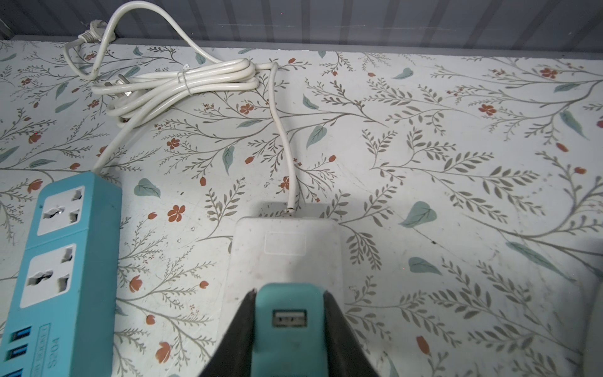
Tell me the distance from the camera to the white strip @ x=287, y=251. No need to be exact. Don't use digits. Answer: Fifteen centimetres
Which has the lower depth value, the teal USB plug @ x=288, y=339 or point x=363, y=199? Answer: The teal USB plug @ x=288, y=339
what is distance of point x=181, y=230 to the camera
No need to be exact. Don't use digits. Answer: Nineteen centimetres
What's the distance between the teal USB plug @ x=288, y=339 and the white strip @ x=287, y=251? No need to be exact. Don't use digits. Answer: Seven centimetres
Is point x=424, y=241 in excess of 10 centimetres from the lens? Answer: Yes
